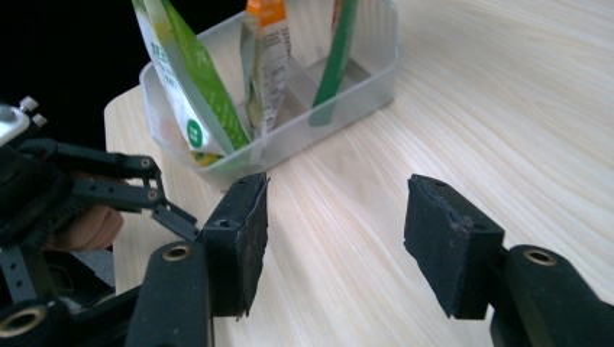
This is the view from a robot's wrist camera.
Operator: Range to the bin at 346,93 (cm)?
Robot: 28.4 centimetres.
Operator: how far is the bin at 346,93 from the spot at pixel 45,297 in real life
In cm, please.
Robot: 25.1 centimetres.
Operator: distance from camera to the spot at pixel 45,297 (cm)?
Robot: 16.1 centimetres.
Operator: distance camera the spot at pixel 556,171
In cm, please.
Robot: 24.3 centimetres.
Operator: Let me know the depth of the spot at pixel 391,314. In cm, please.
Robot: 21.8 centimetres.
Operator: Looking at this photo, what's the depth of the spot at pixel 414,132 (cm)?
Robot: 30.2 centimetres.
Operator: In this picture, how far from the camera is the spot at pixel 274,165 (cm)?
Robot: 32.1 centimetres.
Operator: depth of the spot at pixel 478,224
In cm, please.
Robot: 7.1 centimetres.
